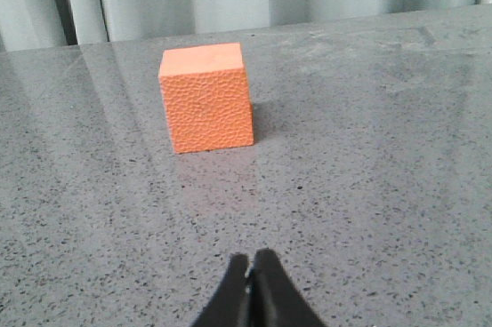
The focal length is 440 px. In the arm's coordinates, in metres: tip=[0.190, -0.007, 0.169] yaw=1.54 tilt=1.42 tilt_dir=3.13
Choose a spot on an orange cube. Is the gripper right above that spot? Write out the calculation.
Orange cube: at (207, 96)
Going straight down, the gripper lands: below the picture
Gap right in the picture ≈ -0.036 m
Gap up in the picture ≈ 0.198 m
Picture right, in the arm's axes = (cos(yaw), sin(yaw)) = (cos(1.54), sin(1.54)) = (0.031, 1.000)
Picture up, in the arm's axes = (-sin(yaw), cos(yaw)) = (-1.000, 0.031)
Move = gap right × picture right + gap up × picture up = -0.036 × (0.031, 1.000) + 0.198 × (-1.000, 0.031) = (-0.199, -0.030) m
Target = tip + move = (0.190, -0.007) + (-0.199, -0.030) = (-0.009, -0.037) m
Distance to move = √((-0.199)² + (-0.030)²) = 0.201 m
Lined up (within 0.02 m)? 0.201 ≥ 0.02, so no
